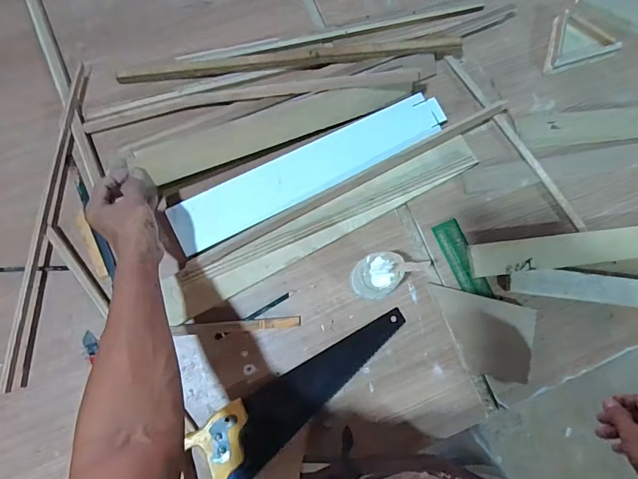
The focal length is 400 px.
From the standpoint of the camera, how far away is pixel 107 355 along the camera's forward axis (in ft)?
1.215

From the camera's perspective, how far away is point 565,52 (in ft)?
2.317

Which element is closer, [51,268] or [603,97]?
[51,268]

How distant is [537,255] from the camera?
63.0 centimetres

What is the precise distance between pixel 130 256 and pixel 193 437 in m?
0.267

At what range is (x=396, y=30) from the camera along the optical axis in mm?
711

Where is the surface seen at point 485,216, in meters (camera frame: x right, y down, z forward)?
(0.278, -0.038, 0.668)

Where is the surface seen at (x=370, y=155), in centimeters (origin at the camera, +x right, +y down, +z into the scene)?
(8.3, -13.4, 64.4)

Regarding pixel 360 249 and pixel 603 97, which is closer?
pixel 360 249

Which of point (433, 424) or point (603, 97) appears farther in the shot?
point (603, 97)

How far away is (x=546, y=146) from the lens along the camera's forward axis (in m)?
0.694

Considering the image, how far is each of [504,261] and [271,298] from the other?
374 millimetres

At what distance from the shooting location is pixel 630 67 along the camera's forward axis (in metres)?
0.711

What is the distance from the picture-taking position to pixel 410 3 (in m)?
0.738

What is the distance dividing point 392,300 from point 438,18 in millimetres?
513

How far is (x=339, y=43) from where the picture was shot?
715 millimetres

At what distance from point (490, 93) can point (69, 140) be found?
2.305 ft

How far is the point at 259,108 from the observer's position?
646mm

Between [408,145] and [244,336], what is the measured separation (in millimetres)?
400

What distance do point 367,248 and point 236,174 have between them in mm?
242

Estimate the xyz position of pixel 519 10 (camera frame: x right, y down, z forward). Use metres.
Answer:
(0.363, -0.414, 0.730)
